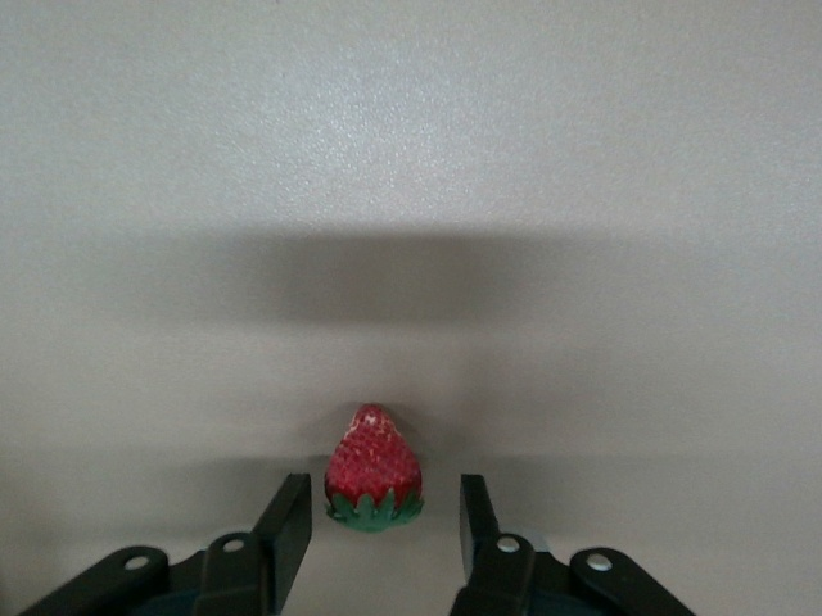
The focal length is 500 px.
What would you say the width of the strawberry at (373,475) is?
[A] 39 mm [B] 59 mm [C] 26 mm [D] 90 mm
C
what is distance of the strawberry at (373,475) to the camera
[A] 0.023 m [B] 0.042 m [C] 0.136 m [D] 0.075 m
C
